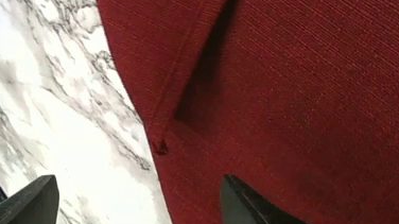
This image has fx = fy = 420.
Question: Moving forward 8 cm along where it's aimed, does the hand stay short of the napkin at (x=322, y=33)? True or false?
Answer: false

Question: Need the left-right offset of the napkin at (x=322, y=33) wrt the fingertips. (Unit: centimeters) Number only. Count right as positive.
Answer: 6.5

